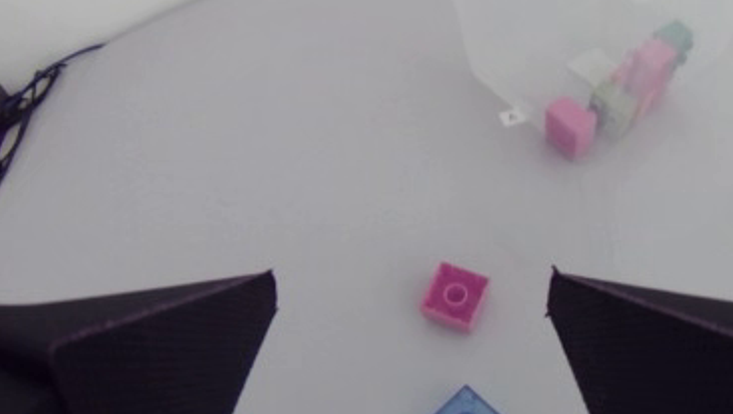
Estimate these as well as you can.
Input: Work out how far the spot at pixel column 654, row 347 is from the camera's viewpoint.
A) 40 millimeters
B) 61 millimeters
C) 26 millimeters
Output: B) 61 millimeters
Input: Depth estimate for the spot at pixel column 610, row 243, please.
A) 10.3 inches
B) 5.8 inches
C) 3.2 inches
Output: A) 10.3 inches
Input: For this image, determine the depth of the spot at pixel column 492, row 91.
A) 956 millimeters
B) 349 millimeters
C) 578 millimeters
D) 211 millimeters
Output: B) 349 millimeters
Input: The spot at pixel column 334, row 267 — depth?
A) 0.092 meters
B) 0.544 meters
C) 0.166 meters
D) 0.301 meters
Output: D) 0.301 meters
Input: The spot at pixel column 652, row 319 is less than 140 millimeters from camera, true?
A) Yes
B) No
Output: A) Yes
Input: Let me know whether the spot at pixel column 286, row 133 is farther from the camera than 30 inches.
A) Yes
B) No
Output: B) No
